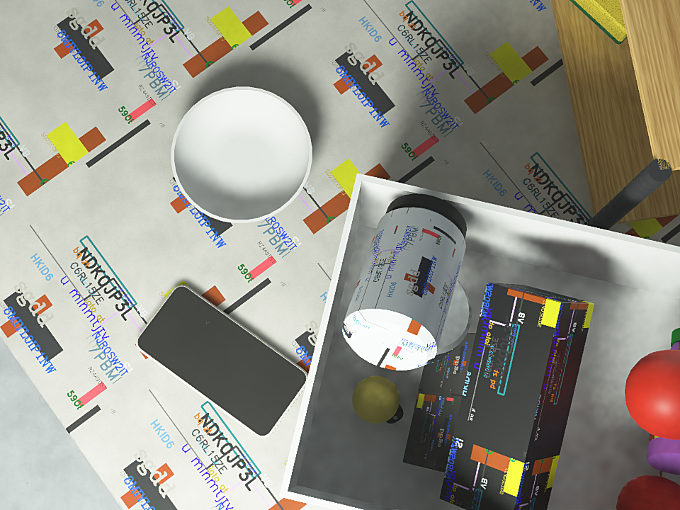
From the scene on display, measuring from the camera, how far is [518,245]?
95.6cm

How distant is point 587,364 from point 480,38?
33.4cm

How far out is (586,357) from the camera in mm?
1003

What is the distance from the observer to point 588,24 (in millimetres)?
1057

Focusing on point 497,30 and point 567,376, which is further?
point 497,30

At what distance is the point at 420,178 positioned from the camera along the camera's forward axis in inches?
40.87

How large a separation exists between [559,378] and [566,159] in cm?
26.7

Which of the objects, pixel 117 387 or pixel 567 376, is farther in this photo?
pixel 117 387

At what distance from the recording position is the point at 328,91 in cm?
105.4

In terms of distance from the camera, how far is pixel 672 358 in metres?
0.87

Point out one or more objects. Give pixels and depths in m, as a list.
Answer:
- jar (406, 283): 0.797 m
- ball (375, 399): 0.952 m

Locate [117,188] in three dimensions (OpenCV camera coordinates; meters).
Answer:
(-0.214, -0.064, 1.037)

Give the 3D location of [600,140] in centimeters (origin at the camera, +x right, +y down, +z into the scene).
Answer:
(25.0, -11.0, 103.5)

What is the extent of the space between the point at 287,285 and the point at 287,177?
0.10 meters

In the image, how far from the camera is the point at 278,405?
991 mm

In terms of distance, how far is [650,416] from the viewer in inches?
34.18

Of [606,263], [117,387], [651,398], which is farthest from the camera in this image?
[117,387]

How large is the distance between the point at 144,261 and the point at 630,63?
506mm
